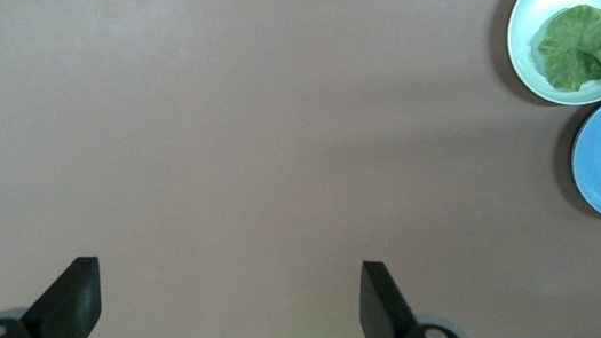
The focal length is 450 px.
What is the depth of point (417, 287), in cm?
66.2
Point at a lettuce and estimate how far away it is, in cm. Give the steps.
Location: (576, 47)
Edges: (574, 6), (584, 84)
Span in the image = sqrt((584 - 574)^2 + (84 - 6)^2) = 79 px
Real span ≈ 10.5 cm
Distance from the camera = focal length * real span / span in the image = 450 * 10.5 / 79 = 59.8 cm
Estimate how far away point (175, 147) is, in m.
0.639
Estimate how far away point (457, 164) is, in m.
0.635
